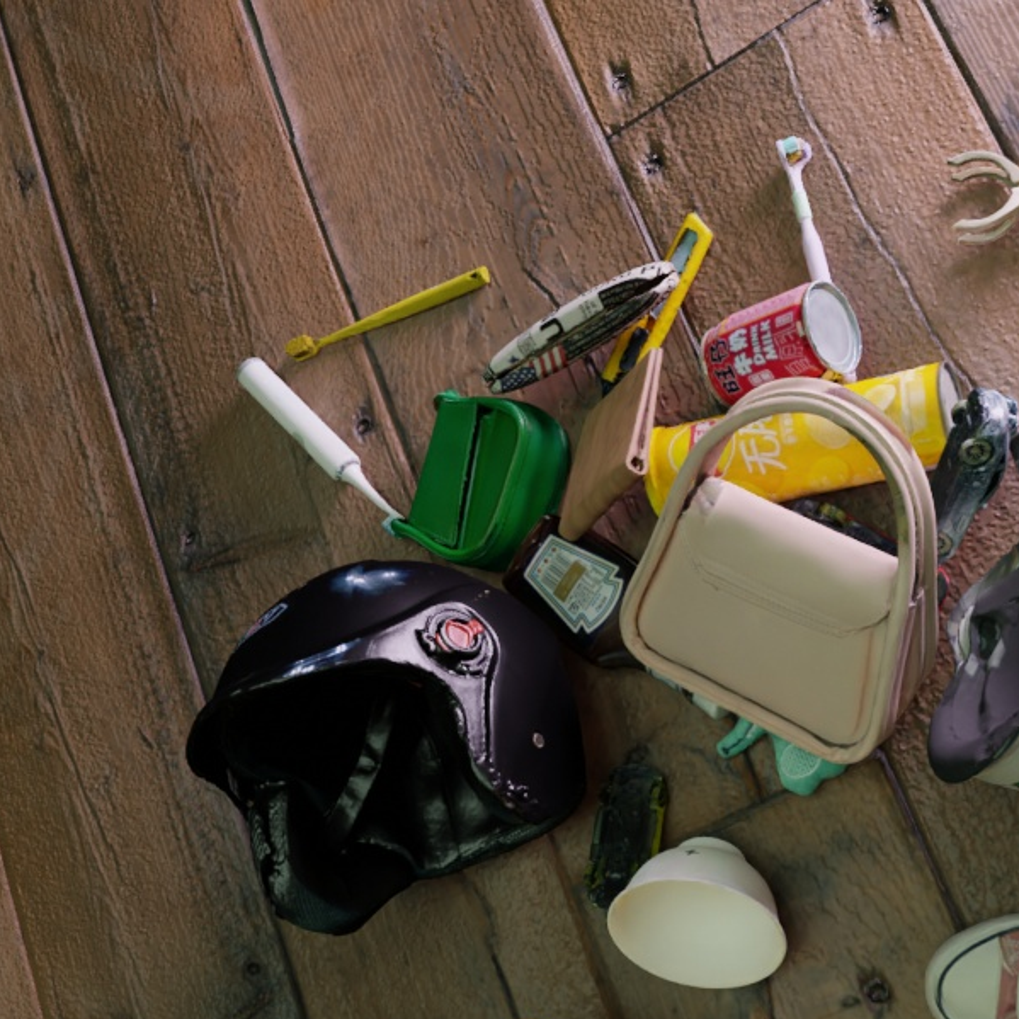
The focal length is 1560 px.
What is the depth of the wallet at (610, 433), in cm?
109.8
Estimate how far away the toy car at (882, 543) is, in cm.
103.9
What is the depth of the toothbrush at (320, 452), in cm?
125.3
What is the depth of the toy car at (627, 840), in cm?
109.3
